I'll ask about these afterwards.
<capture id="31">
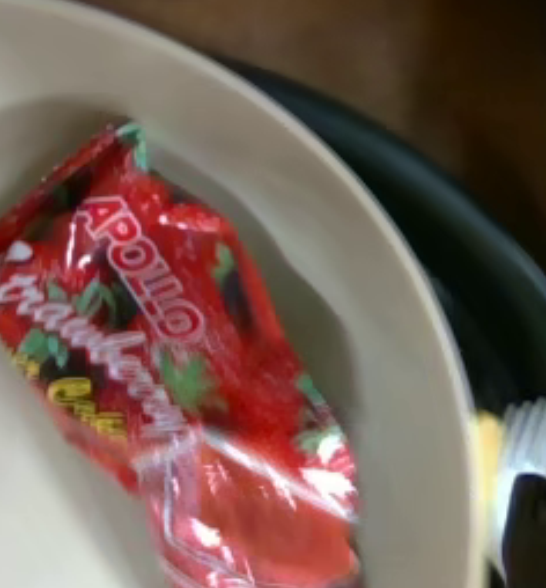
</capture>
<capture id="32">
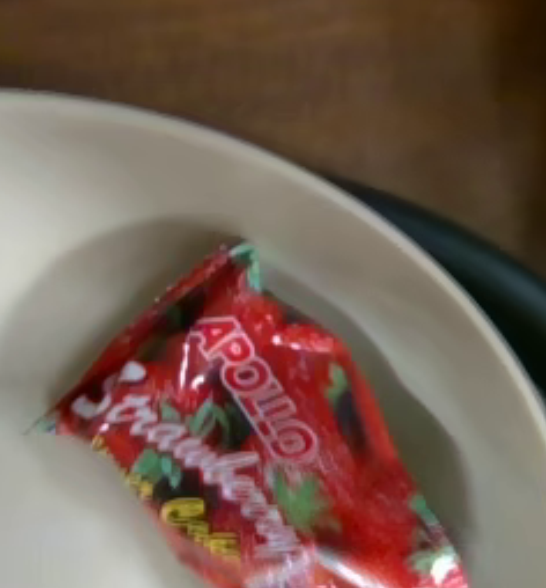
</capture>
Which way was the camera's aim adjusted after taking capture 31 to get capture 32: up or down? Up.
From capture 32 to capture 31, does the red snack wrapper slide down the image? No.
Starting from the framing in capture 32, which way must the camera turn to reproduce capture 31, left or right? Right.
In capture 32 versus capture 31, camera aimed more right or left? Left.
